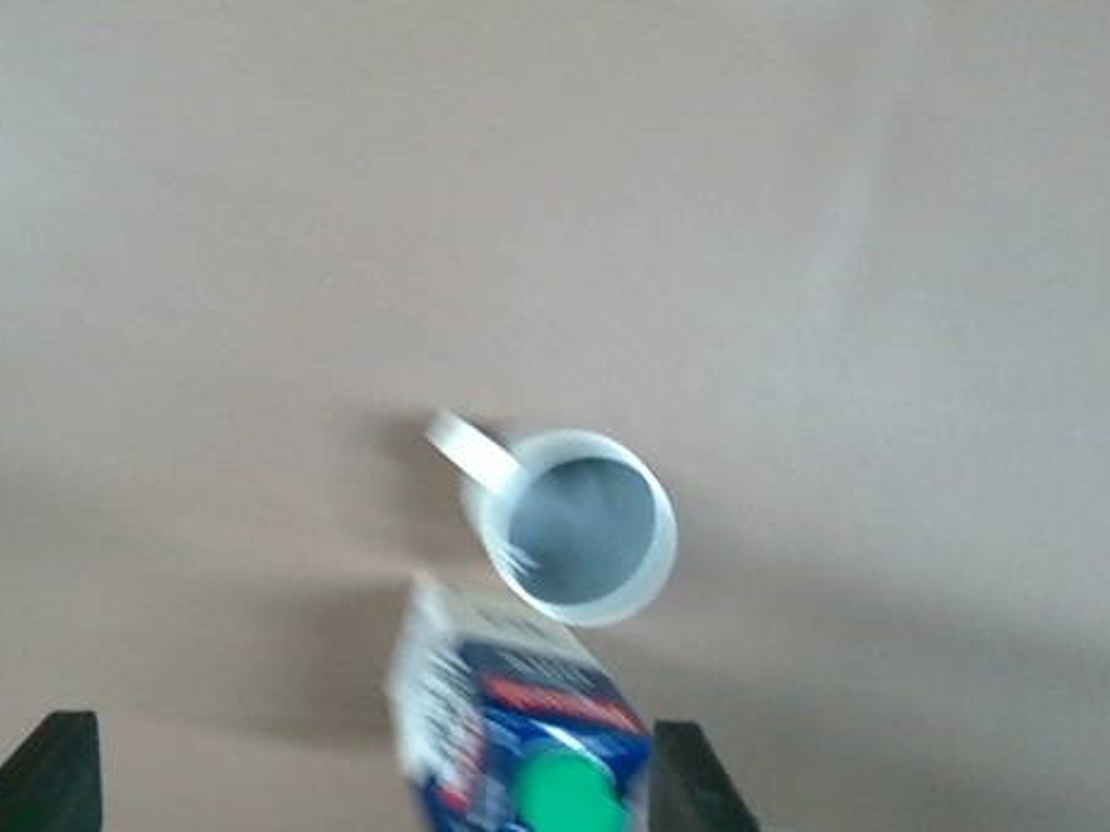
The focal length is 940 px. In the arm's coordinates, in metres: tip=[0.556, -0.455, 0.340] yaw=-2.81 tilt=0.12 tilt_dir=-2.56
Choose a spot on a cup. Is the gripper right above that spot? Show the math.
Cup: at (569, 516)
Where the gripper would land: (342, 497)
Offset right in the picture ≈ 0.124 m
Offset up in the picture ≈ -0.015 m
Picture right, in the arm's axes = (cos(yaw), sin(yaw)) = (cos(-2.81), sin(-2.81)) = (-0.946, -0.326)
Picture up, in the arm's axes = (-sin(yaw), cos(yaw)) = (0.326, -0.946)
Move = offset right × picture right + offset up × picture up = 0.124 × (-0.946, -0.326) + (-0.015) × (0.326, -0.946) = (-0.122, -0.026) m
Goal = tip + move = (0.556, -0.455) + (-0.122, -0.026) = (0.434, -0.481) m
Distance to move = √((-0.122)² + (-0.026)²) = 0.125 m
Lined up (within 0.02 m)? 0.125 ≥ 0.02, so no
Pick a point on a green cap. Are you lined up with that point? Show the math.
Green cap: at (564, 792)
Where the gripper would land: (342, 497)
Offset right in the picture ≈ 0.065 m
Offset up in the picture ≈ -0.068 m
Picture right, in the arm's axes = (cos(yaw), sin(yaw)) = (cos(-2.81), sin(-2.81)) = (-0.946, -0.326)
Picture up, in the arm's axes = (-sin(yaw), cos(yaw)) = (0.326, -0.946)
Move = offset right × picture right + offset up × picture up = 0.065 × (-0.946, -0.326) + (-0.068) × (0.326, -0.946) = (-0.084, 0.043) m
Goal = tip + move = (0.556, -0.455) + (-0.084, 0.043) = (0.472, -0.412) m
Distance to move = √((-0.084)² + 0.043²) = 0.094 m
Lined up (within 0.02 m)? 0.094 ≥ 0.02, so no
